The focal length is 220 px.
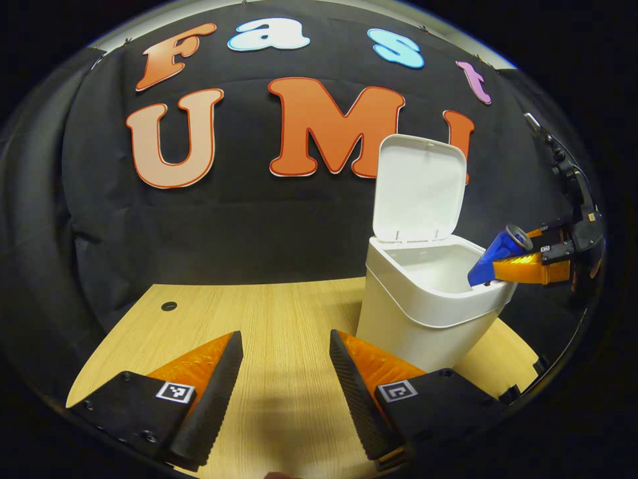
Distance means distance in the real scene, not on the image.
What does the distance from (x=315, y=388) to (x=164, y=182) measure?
65.9 cm

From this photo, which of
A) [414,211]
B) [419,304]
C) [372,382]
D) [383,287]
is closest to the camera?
[372,382]

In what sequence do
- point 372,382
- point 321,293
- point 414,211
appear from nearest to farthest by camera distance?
point 372,382, point 414,211, point 321,293

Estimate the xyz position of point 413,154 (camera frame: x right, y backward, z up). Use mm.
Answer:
(163, -306, 158)

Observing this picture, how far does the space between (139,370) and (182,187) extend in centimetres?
53.0

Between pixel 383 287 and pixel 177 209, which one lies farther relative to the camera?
pixel 177 209

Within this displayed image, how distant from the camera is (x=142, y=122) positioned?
35.0 centimetres

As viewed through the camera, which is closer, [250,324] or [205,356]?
[205,356]

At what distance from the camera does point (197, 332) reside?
0.410 metres

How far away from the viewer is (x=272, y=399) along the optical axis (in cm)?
26.4

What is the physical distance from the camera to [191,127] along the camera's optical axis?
40.0 cm

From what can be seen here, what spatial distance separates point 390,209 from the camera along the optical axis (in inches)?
13.37

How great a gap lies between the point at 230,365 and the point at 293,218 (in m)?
0.508

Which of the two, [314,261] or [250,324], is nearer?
[250,324]

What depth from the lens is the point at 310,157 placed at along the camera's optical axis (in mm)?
511

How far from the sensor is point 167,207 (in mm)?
478

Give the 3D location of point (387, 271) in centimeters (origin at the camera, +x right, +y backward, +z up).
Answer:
(8.9, -26.1, -4.6)

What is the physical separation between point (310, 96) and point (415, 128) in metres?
0.320

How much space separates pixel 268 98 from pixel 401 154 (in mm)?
374

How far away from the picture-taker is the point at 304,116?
0.452 metres

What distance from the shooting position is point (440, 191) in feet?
1.124

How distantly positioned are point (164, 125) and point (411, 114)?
2.283 feet

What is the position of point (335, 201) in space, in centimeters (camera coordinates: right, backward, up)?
(4.7, -57.7, 11.9)
